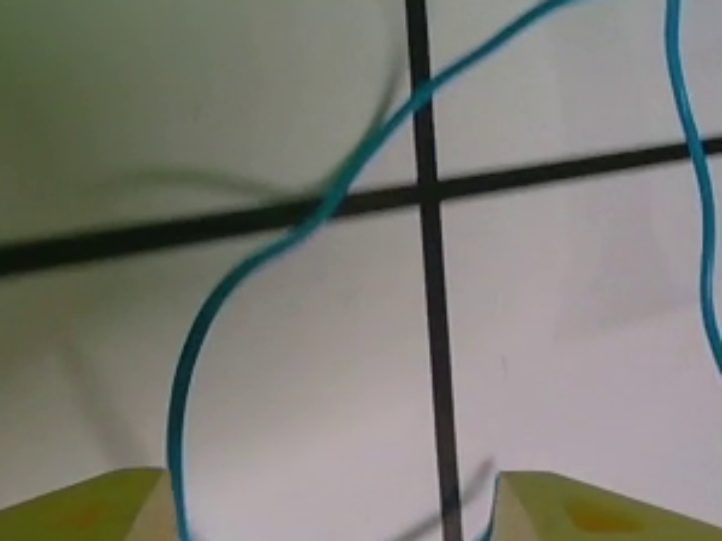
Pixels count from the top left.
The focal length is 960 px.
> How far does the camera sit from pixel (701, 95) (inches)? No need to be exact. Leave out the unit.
7
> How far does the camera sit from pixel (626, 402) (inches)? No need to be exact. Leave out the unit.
7
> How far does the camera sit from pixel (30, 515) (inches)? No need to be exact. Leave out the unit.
3
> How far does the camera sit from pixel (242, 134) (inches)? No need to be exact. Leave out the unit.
5
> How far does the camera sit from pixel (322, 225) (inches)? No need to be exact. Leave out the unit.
5
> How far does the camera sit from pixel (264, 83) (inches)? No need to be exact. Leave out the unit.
5
